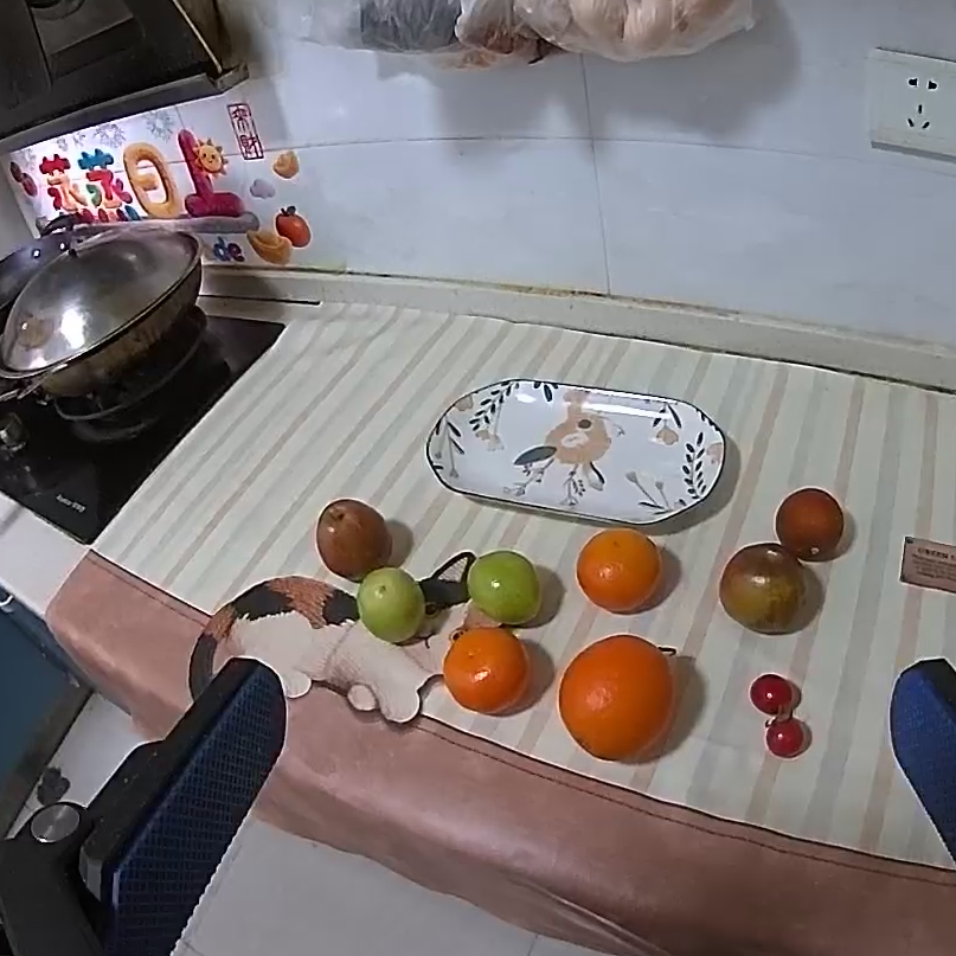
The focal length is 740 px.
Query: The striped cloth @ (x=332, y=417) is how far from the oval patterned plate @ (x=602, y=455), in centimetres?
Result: 31.0 centimetres
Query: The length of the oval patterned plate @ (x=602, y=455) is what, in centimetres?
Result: 27.8 centimetres
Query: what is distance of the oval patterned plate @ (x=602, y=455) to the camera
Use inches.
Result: 26.6 inches
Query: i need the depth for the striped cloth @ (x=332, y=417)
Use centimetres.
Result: 77.0 centimetres
